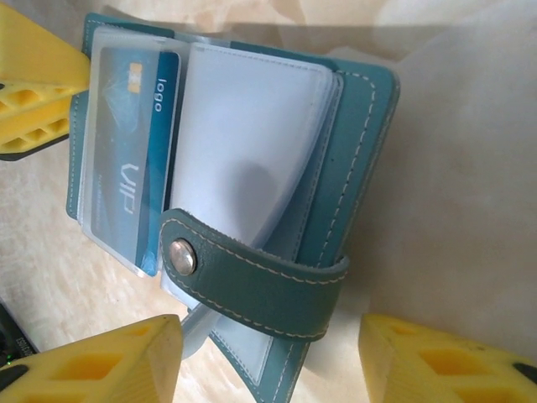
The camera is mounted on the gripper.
Q1. Should someone behind the camera, looking the same way, grab the blue credit card at pixel (x=138, y=79) with their right or left hand if they want to reach across their body?
A1. right

Q2. To centre the blue credit card at pixel (x=138, y=79), which direction would be counterproductive to pan, right or left?
A2. right

